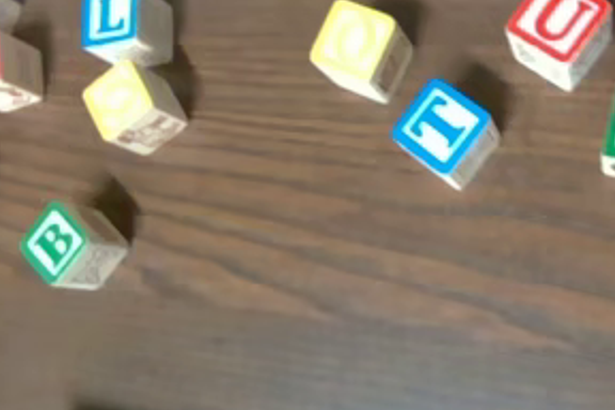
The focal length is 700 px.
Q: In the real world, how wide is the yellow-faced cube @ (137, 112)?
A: Roughly 1.5 inches.
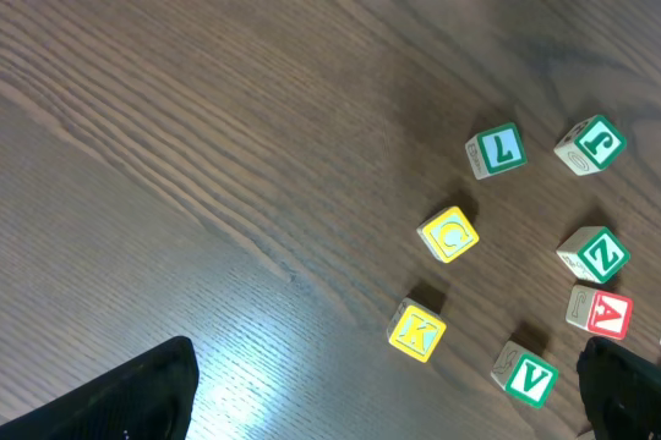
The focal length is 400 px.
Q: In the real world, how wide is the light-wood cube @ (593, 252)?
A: Roughly 1.5 inches.
